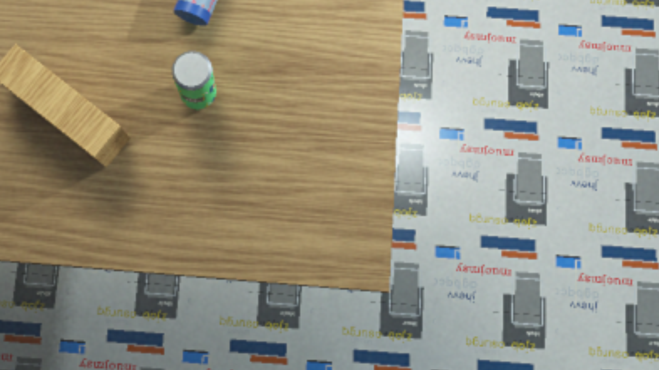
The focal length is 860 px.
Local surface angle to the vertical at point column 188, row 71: 90°
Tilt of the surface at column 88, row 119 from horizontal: 0°
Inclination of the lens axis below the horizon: 82°
